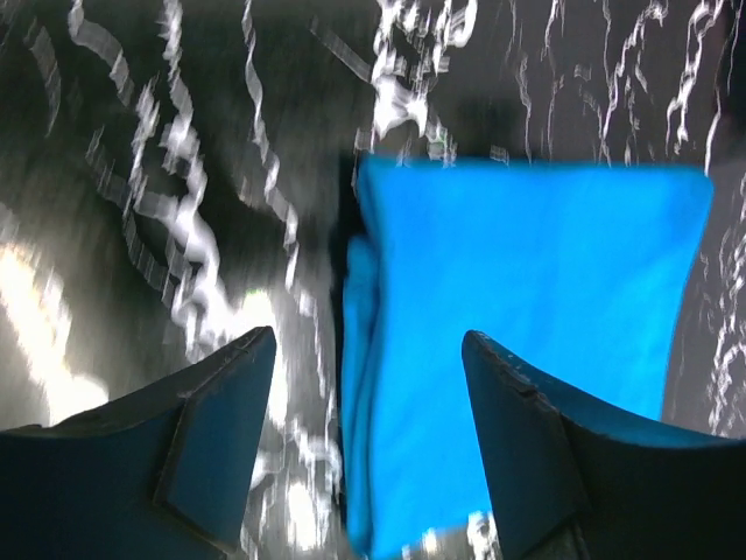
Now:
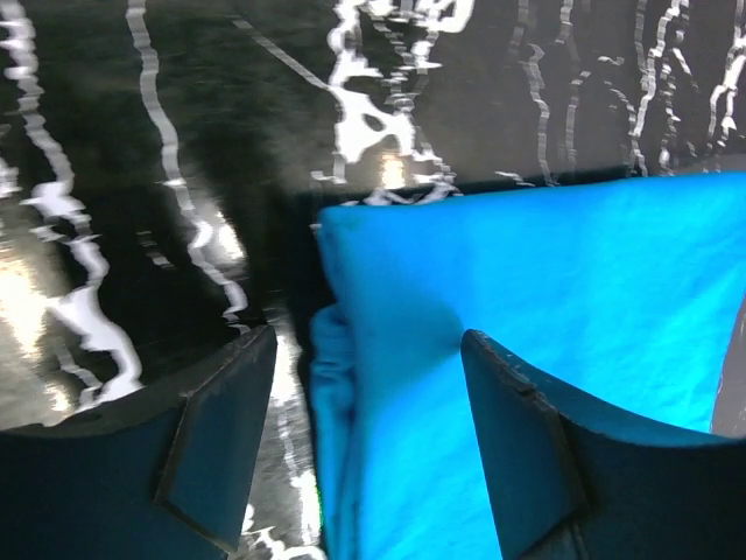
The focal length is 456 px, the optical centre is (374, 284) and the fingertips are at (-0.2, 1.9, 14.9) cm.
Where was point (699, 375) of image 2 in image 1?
[654, 336]
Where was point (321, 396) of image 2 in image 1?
[349, 308]
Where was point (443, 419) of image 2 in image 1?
[441, 350]
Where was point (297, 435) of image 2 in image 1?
[327, 340]
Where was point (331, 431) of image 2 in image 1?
[355, 339]
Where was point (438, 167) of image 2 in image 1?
[445, 141]
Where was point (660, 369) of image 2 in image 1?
[618, 325]
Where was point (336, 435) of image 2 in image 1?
[358, 344]
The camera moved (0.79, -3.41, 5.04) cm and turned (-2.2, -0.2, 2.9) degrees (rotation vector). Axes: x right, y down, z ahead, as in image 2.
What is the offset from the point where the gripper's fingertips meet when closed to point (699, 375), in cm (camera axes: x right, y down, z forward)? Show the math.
Same point in image 1: (654, 336)
Lens distortion: small
With the camera's turn undone = (654, 336) rotated by (2.2, 0.2, -2.9) degrees = (657, 304)
Parallax in y = 304 - 375 = -71 px
Pixels from centre = 304 - 284 = 20 px
Depth = (focal length * move down - pixels from centre * move ahead) / parallax = (456 * (-3.41) - 20 * 5.04) / (-71) = (-1554.96 - 100.8) / (-71) = -1655.76 / (-71) = 23.3 cm
Right of the camera: about 16.9 cm
Down from the camera: about 4.7 cm
From the fingertips = (right, down, depth) - fingertips = (16.9, 4.7, 23.3) - (-0.2, 1.9, 14.9) = (17.1, 2.8, 8.4) cm
Between the fingers? no
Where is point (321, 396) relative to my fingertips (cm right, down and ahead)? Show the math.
Same point in image 1: (349, 308)
Lens distortion: small
With the camera's turn undone = (349, 308) rotated by (2.2, 0.2, -2.9) degrees = (351, 292)
Parallax in y = 292 - 396 = -104 px
Pixels from centre = 292 - 284 = 8 px
Depth = (focal length * move down - pixels from centre * move ahead) / parallax = (456 * (-3.41) - 8 * 5.04) / (-104) = (-1554.96 - 40.32) / (-104) = -1595.28 / (-104) = 15.3 cm
Right of the camera = (x - centre x) * depth / focal length = (321 - 374) * 15.3 / 456 = -1.8 cm
Down from the camera = (y - centre y) * depth / focal length = (396 - 284) * 15.3 / 456 = 3.8 cm
From the fingertips = (right, down, depth) - fingertips = (-1.8, 3.8, 15.3) - (-0.2, 1.9, 14.9) = (-1.6, 1.9, 0.4) cm
Between the fingers? maybe
